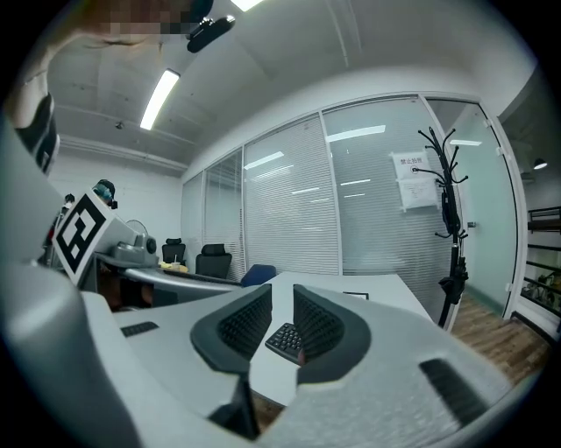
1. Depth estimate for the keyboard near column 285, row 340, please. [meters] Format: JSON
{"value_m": 0.4}
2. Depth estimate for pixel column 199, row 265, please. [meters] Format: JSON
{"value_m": 1.5}
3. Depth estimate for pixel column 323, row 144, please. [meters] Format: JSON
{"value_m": 1.1}
